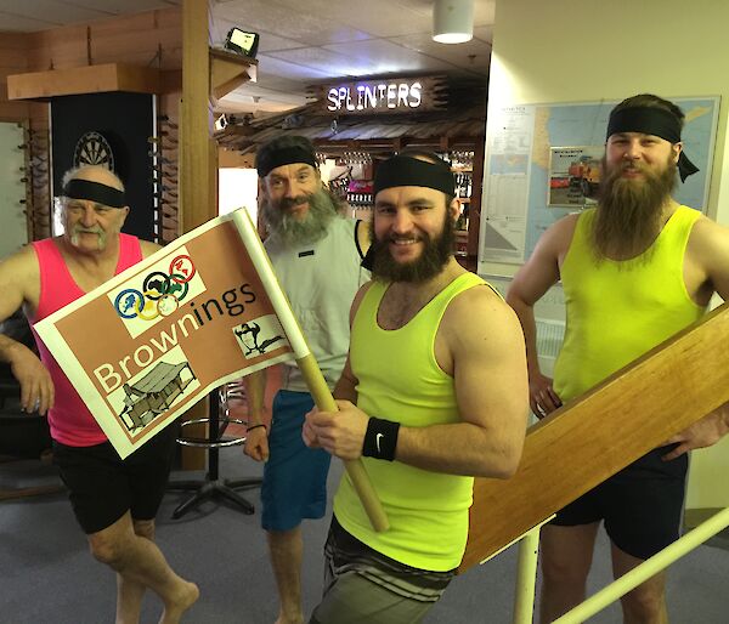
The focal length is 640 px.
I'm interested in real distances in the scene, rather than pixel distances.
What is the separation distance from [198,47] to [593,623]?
10.3 ft

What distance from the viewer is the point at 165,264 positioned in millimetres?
1140

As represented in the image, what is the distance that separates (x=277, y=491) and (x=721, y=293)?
4.82 feet

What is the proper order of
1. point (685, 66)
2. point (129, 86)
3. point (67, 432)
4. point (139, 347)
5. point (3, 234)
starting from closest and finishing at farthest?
point (139, 347) < point (67, 432) < point (685, 66) < point (129, 86) < point (3, 234)

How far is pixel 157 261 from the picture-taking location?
1.14m

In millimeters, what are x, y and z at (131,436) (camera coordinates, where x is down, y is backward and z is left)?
(240, -1236, 448)

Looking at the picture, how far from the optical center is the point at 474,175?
6.36 metres

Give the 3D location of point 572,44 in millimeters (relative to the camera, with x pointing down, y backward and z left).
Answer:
(-1389, -3332, -1080)

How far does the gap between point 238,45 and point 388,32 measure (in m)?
1.75

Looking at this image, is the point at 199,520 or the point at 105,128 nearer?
the point at 199,520

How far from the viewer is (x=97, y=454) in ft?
6.62

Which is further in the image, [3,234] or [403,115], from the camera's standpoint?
[403,115]

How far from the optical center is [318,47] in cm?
559

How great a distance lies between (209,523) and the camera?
3244mm

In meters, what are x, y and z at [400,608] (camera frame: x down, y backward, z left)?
(0.57, -1.23, -0.07)

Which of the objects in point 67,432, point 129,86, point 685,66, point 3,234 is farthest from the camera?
point 3,234

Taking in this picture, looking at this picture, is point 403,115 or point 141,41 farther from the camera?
point 403,115

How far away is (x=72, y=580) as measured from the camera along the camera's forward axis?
273cm

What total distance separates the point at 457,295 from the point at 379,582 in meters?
0.57

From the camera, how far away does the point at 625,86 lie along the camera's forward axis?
3217 millimetres

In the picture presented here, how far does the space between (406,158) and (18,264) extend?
1291 mm

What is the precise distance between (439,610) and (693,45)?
9.18ft

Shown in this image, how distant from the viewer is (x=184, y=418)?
149 inches
